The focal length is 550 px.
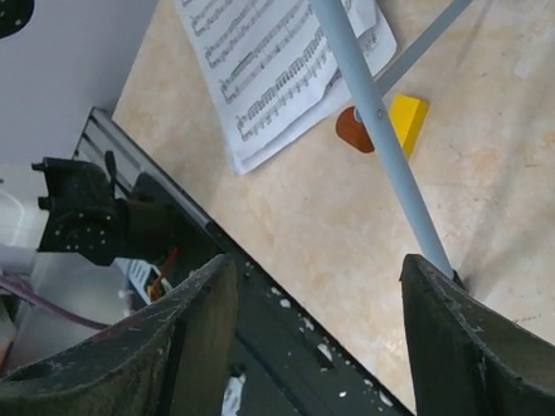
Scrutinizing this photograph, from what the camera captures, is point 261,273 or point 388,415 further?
point 261,273

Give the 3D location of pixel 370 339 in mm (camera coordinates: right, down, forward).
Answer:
(71, 99, 408)

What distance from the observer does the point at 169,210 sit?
0.609 metres

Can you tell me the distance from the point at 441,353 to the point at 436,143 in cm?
31.6

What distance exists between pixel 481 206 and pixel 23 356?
2.453 ft

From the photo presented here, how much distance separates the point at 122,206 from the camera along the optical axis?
569 mm

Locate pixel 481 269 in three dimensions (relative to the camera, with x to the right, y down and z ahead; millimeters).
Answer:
(136, 41, 352)

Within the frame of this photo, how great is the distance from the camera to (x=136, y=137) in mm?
725

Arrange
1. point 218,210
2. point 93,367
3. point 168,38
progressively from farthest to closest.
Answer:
point 168,38, point 218,210, point 93,367

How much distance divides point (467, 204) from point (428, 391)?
0.279 m

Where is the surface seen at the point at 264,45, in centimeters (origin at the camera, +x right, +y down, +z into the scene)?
(-1.2, -16.2, 54.2)

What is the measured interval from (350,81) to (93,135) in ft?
2.065

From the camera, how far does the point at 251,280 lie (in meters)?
0.515

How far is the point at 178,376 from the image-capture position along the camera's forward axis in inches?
3.60

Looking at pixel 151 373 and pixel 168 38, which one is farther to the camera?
pixel 168 38

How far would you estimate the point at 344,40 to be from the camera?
24.4 centimetres

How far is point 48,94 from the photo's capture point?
0.785 m

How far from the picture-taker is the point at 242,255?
53.3cm

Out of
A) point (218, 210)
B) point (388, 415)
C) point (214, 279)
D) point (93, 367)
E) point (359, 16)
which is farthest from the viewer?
point (218, 210)

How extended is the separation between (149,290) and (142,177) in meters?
0.138

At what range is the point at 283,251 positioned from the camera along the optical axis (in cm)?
49.2

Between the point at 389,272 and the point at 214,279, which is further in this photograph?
the point at 389,272

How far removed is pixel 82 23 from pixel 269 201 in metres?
0.434
